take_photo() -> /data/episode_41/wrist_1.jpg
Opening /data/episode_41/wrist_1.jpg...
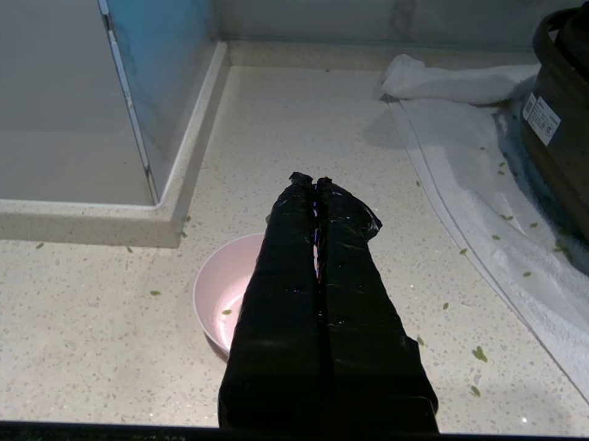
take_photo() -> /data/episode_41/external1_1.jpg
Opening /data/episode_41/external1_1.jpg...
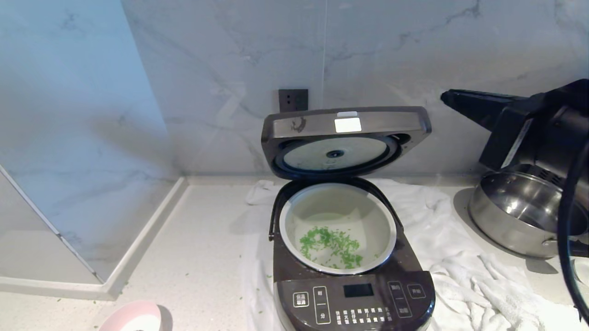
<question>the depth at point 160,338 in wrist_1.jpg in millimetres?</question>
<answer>328 millimetres</answer>
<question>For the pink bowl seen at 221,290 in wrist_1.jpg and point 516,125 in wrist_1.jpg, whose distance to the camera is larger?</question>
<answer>point 516,125 in wrist_1.jpg</answer>
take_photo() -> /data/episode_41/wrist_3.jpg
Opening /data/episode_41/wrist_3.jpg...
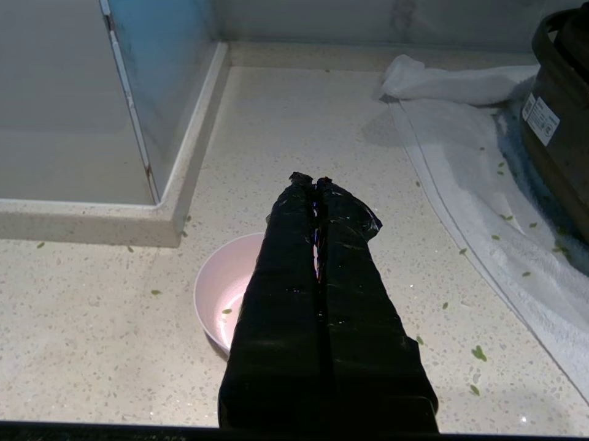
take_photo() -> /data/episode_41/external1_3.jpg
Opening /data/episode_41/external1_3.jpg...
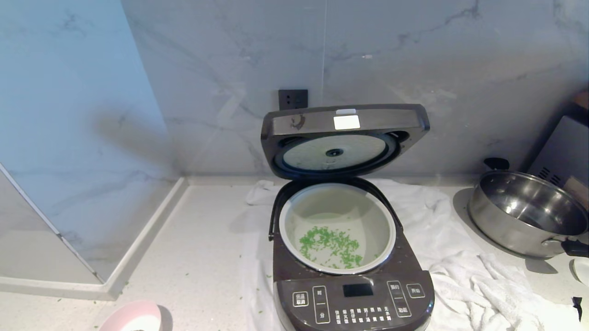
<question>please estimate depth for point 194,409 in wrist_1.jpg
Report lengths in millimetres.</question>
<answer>290 millimetres</answer>
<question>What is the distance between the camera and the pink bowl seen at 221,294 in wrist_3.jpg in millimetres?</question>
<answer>350 millimetres</answer>
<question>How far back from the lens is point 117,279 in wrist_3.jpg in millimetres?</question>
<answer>366 millimetres</answer>
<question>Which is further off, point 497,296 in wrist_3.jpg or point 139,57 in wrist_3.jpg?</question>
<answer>point 497,296 in wrist_3.jpg</answer>
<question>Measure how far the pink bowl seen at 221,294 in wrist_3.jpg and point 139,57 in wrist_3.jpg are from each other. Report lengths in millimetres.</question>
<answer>207 millimetres</answer>
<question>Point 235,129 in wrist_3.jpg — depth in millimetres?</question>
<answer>550 millimetres</answer>
